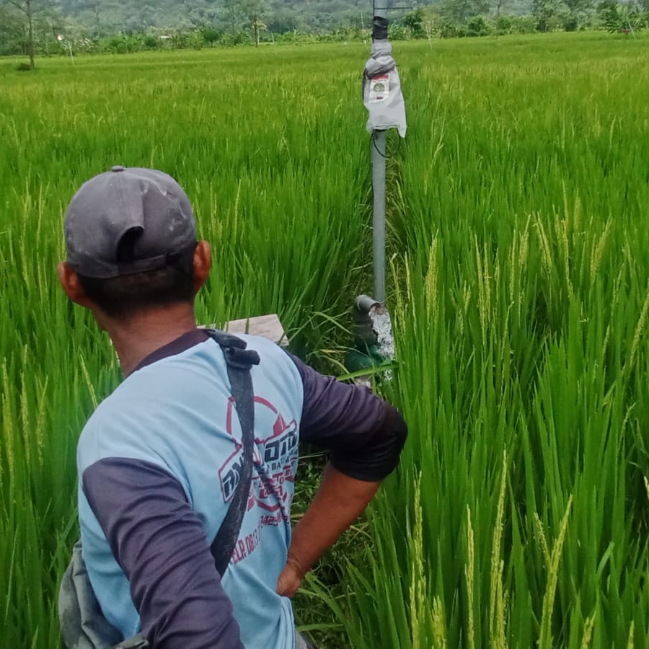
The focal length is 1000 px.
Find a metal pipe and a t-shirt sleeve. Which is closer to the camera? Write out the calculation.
Metal pipe: at (379, 211), depth ≈ 389.7 cm
T-shirt sleeve: at (350, 425), depth ≈ 183.3 cm
Depths: 183.3 < 389.7
Closer to the camera: t-shirt sleeve
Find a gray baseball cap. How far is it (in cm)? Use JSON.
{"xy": [128, 223], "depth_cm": 150.6}
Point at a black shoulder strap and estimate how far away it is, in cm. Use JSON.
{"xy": [246, 464], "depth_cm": 155.7}
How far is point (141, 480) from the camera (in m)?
1.387
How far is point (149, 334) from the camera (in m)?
1.595
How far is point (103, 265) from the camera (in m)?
1.526
